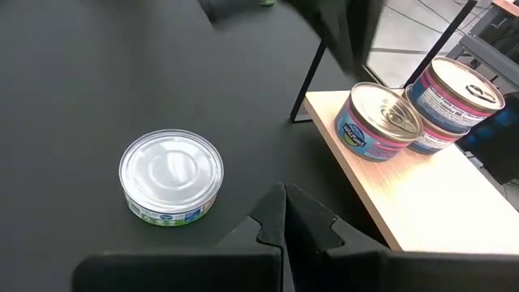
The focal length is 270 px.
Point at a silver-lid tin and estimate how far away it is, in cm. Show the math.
Pixel: (172, 177)
Opposite edges: (122, 187), (222, 167)
Span in the image = sqrt((222 - 122)^2 + (187 - 167)^2) = 102 px
True span: about 8.1 cm
Depth = focal length * true span / span in the image = 270 * 8.1 / 102 = 21.4 cm
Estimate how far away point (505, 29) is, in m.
2.493
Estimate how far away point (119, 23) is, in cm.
38.1
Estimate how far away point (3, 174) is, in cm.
21.3
